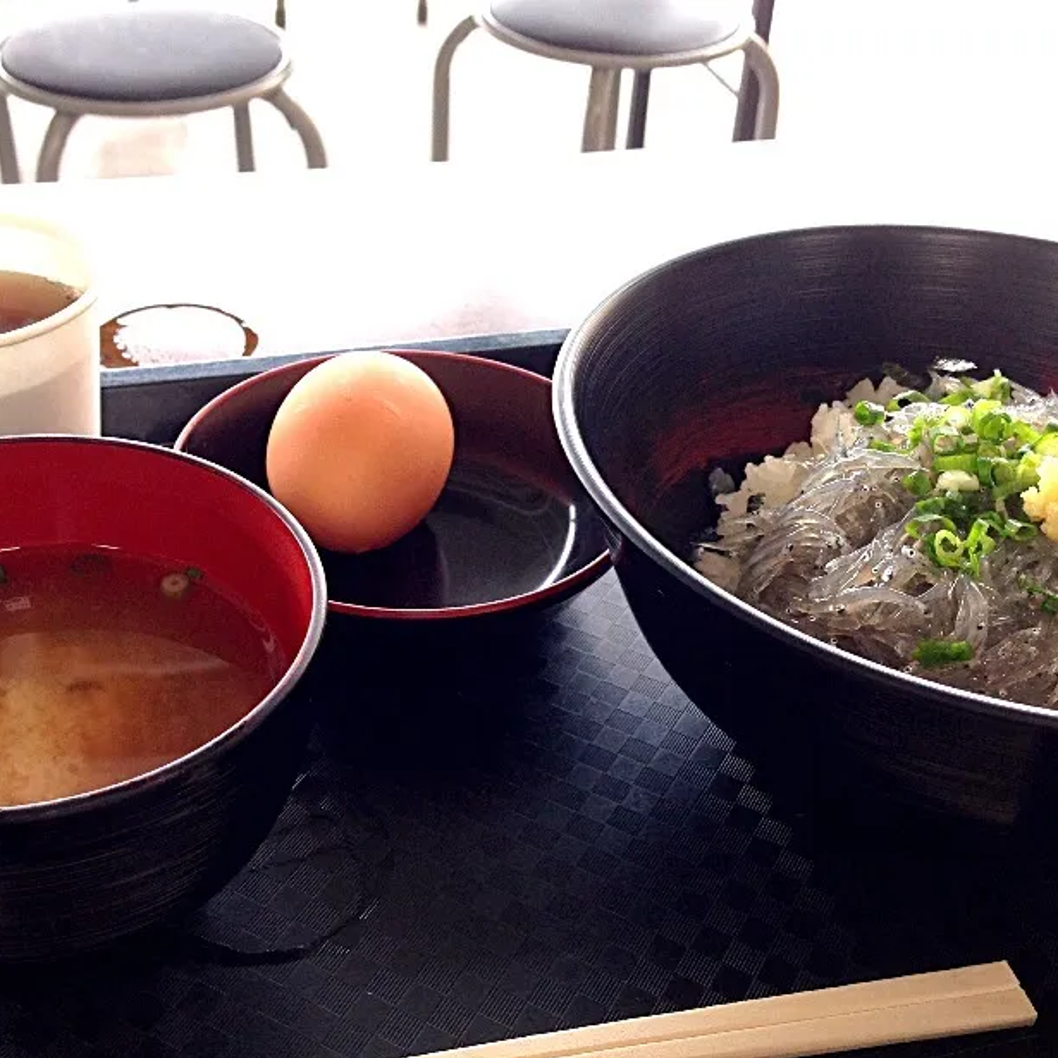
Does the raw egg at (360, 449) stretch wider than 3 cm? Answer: Yes.
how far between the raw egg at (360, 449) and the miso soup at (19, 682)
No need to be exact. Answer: 10 cm.
